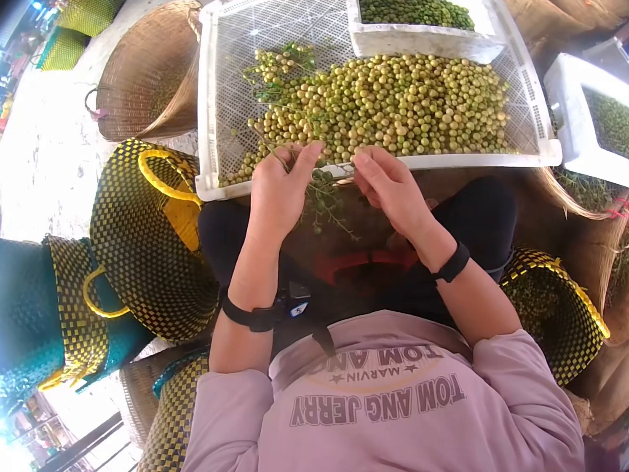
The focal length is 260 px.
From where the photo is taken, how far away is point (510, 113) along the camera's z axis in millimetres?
417

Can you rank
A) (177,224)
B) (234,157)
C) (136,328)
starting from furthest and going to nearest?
(177,224) > (136,328) > (234,157)

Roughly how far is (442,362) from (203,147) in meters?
0.59

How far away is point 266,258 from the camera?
278mm

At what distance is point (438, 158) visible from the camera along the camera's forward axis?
17.21 inches

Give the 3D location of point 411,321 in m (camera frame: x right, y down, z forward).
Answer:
(0.147, 0.129, 0.359)

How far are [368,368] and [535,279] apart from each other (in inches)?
40.65

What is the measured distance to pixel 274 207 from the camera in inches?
10.55

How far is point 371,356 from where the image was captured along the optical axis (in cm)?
26.1

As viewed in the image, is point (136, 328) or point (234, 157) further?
point (136, 328)

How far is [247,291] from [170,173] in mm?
1016

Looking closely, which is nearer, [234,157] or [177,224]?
[234,157]

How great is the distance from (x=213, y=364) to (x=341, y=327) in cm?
19.4

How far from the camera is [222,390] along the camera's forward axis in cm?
25.6

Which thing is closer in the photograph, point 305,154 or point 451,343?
point 305,154

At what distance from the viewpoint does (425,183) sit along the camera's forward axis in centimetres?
92.2

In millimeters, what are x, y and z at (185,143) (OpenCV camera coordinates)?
(-650, -467, 1127)

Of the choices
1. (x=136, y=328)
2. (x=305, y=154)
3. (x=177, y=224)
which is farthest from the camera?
(x=177, y=224)

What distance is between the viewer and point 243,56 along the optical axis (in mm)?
528

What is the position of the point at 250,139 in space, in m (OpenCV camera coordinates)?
(-0.144, -0.217, 0.543)

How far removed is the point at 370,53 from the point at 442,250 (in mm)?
452

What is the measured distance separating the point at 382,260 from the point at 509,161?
0.51 metres

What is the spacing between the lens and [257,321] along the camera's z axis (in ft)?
0.99
